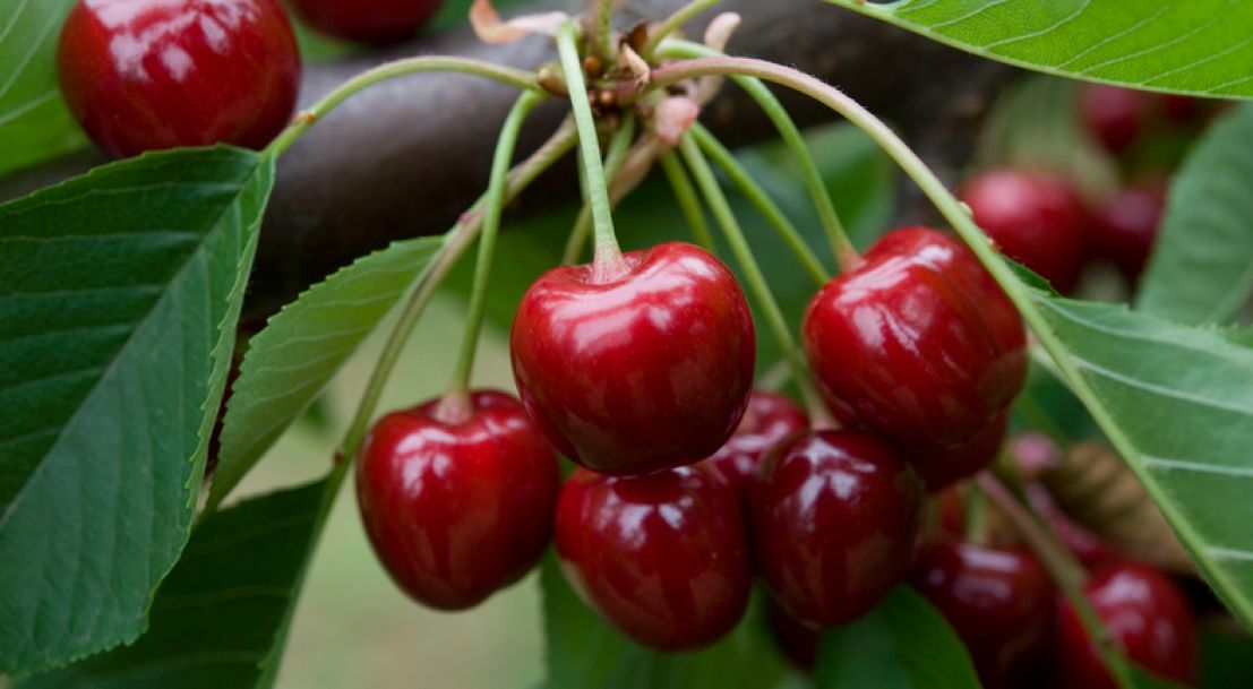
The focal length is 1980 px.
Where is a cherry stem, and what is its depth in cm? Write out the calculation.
Pixel: (437, 278)
Endpoints: (342, 464), (568, 123)
Span in pixels = √((568 - 342)² + (464 - 123)²) = 409 px
Real span ≈ 4.8 cm
Depth = focal length × real span / span in pixels = 1980 × 4.8 / 409 = 23.2 cm
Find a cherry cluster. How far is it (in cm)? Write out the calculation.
Pixel: (703, 442)
Endpoints: (367, 517), (1023, 367)
Span in pixels = √((1023 - 367)² + (517 - 367)²) = 673 px
Real span ≈ 7.4 cm
Depth = focal length × real span / span in pixels = 1980 × 7.4 / 673 = 21.8 cm
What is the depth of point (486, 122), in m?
0.280
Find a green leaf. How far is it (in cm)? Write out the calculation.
Pixel: (308, 352)
Endpoints: (208, 502), (423, 237)
Span in pixels = √((423 - 208)² + (502 - 237)²) = 341 px
Real span ≈ 3.8 cm
Depth = focal length × real span / span in pixels = 1980 × 3.8 / 341 = 22.1 cm
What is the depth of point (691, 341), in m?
0.194
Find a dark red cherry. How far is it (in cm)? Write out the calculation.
Pixel: (635, 360)
Endpoints: (517, 385), (753, 335)
Span in pixels = √((753 - 517)² + (385 - 335)²) = 241 px
Real span ≈ 2.4 cm
Depth = focal length × real span / span in pixels = 1980 × 2.4 / 241 = 19.7 cm
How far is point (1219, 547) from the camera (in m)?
0.193
